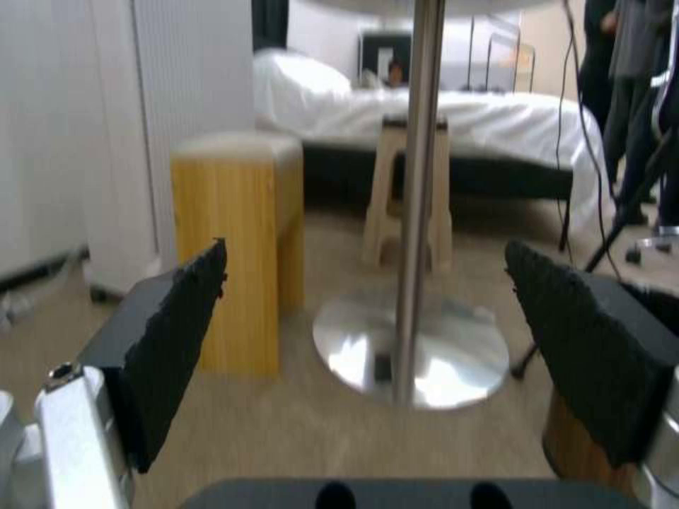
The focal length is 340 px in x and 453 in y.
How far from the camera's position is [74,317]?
1042mm

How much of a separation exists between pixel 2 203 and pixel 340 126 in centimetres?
143.6

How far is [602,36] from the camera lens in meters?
3.013

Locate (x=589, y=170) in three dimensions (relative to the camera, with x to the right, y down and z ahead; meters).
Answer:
(1.179, -0.295, 1.638)

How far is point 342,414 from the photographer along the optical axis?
0.755m

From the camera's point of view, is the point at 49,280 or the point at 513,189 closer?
the point at 49,280

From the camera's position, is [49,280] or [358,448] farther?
[49,280]

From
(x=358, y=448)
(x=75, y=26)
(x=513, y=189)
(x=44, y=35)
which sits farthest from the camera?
(x=513, y=189)

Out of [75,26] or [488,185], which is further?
[488,185]

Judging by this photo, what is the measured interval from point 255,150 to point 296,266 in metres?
0.395

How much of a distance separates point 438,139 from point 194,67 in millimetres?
905

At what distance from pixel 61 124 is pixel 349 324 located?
1.226 m

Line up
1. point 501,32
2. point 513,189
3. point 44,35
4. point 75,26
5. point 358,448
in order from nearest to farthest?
point 358,448, point 75,26, point 44,35, point 513,189, point 501,32

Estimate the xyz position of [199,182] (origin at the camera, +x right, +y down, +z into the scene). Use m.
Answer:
(-0.316, -0.116, 0.754)

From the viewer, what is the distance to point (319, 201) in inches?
96.15

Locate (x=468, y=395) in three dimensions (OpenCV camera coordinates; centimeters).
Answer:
(29.0, 24.7, 79.2)

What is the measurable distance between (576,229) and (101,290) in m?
2.053

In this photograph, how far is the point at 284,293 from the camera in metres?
1.062

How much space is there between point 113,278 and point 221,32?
0.685 meters

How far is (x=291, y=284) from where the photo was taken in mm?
1075

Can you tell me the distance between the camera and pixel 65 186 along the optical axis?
1.317 meters

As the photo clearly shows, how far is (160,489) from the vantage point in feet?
1.930

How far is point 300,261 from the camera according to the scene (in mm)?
1104
